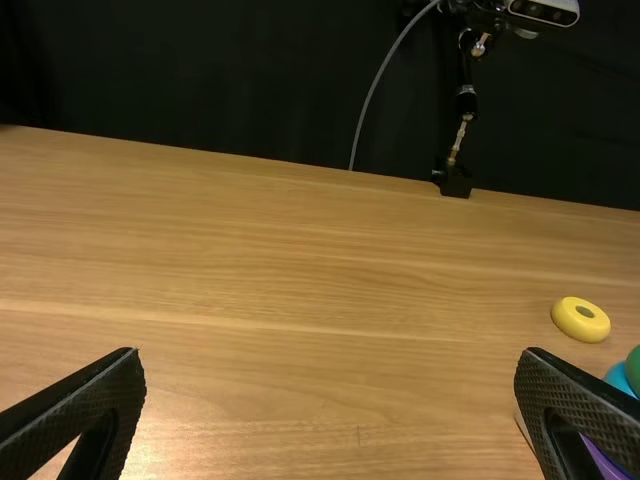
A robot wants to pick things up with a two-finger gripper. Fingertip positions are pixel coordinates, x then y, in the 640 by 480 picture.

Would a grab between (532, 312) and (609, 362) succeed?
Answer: No

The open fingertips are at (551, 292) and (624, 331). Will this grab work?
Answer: No

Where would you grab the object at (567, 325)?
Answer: [[540, 303], [616, 347]]

